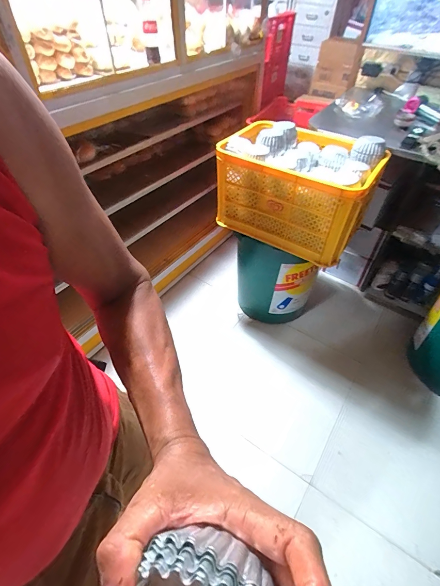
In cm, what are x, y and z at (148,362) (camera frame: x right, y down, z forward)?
(-7.1, 6.9, 30.4)

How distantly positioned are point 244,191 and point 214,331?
771mm

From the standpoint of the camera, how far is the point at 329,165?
105.2cm

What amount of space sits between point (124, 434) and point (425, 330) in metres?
1.230

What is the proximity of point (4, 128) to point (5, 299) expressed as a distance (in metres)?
0.102

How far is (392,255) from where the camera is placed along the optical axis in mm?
1483

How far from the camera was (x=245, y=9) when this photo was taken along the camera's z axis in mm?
1693

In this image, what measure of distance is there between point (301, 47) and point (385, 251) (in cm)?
131.6

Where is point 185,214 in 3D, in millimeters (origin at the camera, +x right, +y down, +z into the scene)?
(-251, -563, 2208)

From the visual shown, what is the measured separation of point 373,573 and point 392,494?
0.802 feet

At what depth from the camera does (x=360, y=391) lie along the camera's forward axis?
1302 mm

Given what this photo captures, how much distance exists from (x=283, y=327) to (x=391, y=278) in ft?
2.020

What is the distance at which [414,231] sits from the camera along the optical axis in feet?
4.324

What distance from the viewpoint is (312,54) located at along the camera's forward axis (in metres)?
1.732

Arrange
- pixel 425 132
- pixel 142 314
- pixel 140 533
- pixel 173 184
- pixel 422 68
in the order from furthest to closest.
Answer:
pixel 173 184 → pixel 422 68 → pixel 425 132 → pixel 142 314 → pixel 140 533

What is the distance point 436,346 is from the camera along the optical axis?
1.206 meters

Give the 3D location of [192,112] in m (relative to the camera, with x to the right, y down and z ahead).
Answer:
(-0.115, -0.763, 1.297)

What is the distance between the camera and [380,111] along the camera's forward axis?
3.695 ft

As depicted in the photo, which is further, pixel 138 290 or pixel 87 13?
pixel 87 13

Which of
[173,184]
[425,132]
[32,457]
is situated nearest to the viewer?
[32,457]

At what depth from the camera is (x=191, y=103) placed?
4.221 feet

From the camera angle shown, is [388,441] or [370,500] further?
[388,441]

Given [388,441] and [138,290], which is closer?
[138,290]
